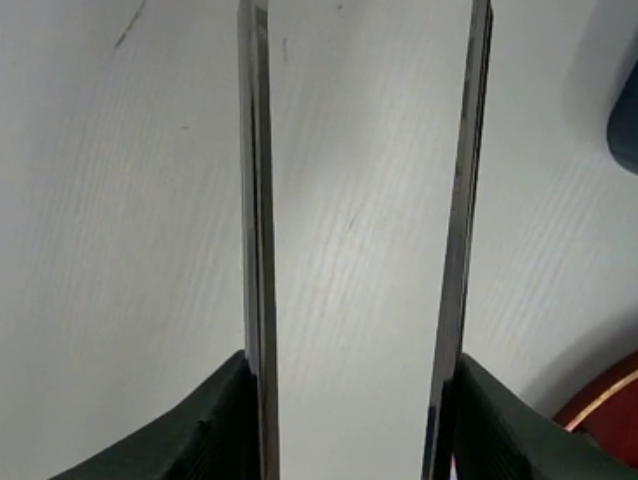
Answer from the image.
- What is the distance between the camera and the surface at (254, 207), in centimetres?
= 32.0
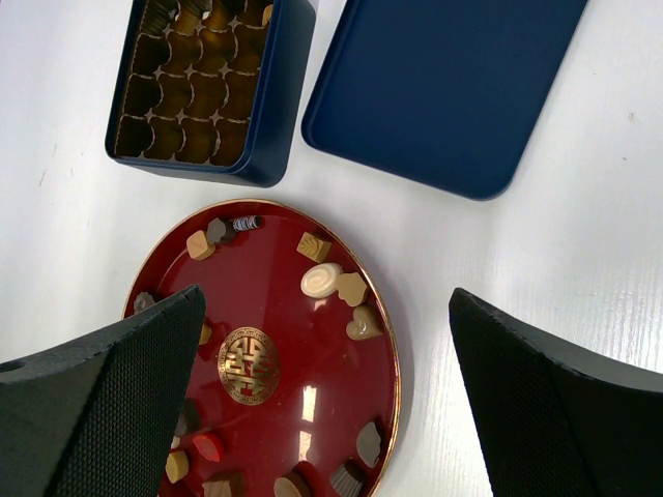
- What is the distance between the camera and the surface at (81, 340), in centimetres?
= 9.4
